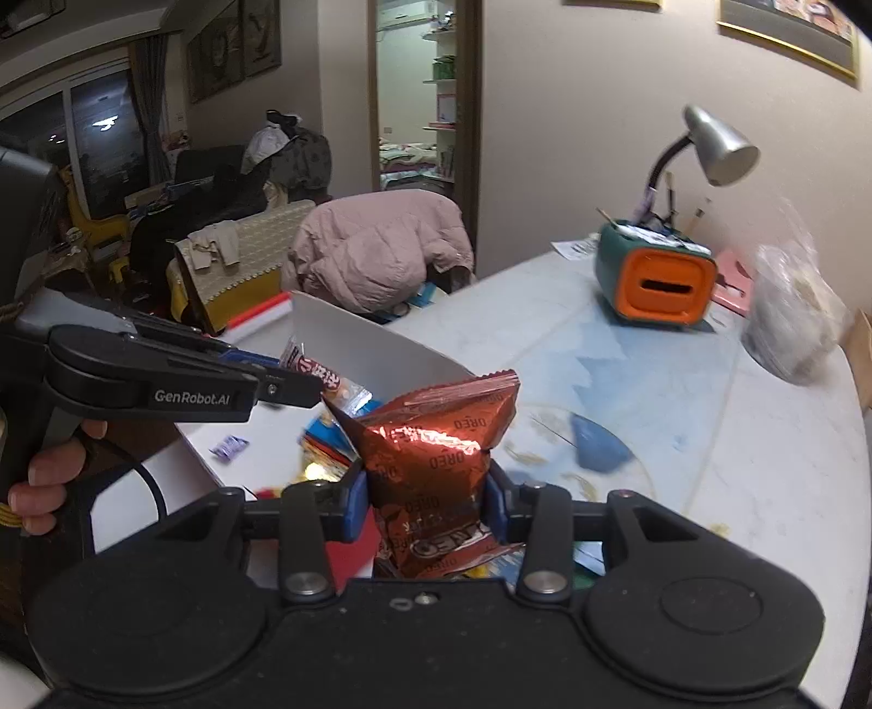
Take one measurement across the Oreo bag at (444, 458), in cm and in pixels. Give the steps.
Real span ≈ 6.4 cm
Opposite edges: (428, 386), (467, 561)
Span in the image = sqrt((467 - 428)^2 + (561 - 386)^2) = 179 px
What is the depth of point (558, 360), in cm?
54.1
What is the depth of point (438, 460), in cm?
12.0
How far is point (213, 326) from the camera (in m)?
1.684
